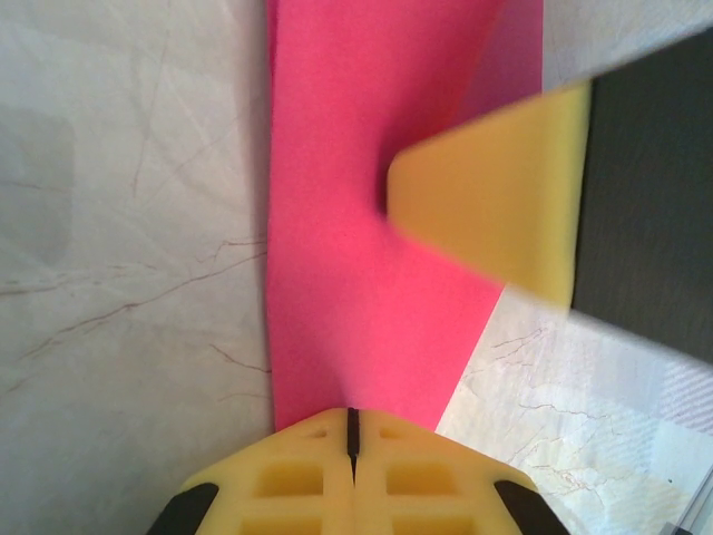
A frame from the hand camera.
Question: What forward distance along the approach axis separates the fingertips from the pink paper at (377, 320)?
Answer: 0.5 in more.

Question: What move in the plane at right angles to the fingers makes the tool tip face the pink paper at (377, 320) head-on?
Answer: About 0.2 in to the right and 0.8 in up.

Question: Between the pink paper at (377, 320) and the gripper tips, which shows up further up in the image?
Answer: In the image, the pink paper at (377, 320) appears further up.

